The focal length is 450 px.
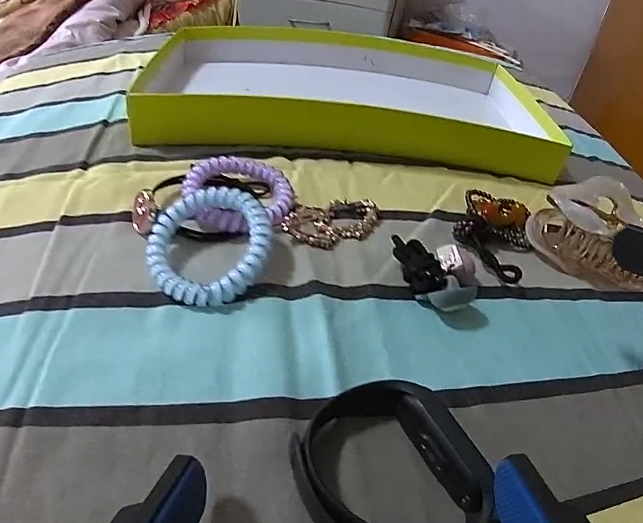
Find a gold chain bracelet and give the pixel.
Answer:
(328, 222)

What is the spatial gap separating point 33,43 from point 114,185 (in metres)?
0.63

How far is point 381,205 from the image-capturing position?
23.2 centimetres

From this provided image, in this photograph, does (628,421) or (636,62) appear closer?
(628,421)

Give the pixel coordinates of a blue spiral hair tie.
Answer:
(209, 247)

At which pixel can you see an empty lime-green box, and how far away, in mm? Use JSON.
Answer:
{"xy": [341, 123], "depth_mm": 248}

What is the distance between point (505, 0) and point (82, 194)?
4.880ft

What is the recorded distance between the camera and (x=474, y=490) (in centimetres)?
11.6

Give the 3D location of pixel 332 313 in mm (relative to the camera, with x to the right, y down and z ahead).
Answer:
(4, 21, 176)

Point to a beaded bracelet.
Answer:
[490,214]

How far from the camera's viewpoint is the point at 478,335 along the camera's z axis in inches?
7.00

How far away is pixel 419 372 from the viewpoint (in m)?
0.16

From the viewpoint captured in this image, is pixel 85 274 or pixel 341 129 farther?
pixel 341 129

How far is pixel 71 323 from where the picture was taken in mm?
158

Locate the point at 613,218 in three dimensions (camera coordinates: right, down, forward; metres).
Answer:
(0.154, -0.029, 0.203)

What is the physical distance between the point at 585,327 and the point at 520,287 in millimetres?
39

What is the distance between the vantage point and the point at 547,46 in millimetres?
1268

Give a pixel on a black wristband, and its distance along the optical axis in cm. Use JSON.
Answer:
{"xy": [390, 480], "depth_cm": 12.9}

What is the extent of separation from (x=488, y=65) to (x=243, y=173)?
27.0 cm

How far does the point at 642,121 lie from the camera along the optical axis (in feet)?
2.54

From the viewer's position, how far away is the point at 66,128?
26.6 cm

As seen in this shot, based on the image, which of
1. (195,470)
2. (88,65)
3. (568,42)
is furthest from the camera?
(568,42)
